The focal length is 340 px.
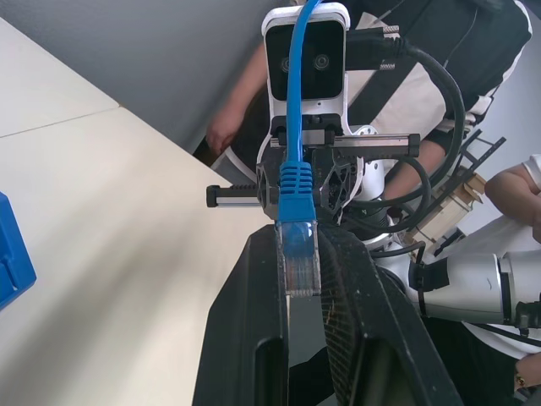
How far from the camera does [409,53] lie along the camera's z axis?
0.560ft

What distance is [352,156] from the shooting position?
0.184 metres

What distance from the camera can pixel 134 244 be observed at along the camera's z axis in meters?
0.367

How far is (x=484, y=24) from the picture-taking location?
0.731m

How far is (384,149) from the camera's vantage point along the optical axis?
0.172 meters

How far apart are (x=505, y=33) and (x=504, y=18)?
32 millimetres

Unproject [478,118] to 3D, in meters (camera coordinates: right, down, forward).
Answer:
(0.520, -0.214, 0.824)

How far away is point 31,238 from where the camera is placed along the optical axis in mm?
293

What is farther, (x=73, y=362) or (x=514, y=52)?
(x=514, y=52)

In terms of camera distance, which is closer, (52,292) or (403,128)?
(52,292)

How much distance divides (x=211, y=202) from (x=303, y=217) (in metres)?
0.110

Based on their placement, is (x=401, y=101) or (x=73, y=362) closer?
(x=73, y=362)

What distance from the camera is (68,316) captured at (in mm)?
262

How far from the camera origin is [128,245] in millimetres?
360

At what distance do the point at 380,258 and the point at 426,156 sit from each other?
0.610 metres

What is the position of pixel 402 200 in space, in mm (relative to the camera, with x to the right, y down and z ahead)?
(108, -3, 271)

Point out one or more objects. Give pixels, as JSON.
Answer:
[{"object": "blue cable", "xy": [295, 182]}]

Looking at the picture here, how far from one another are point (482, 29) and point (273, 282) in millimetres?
911
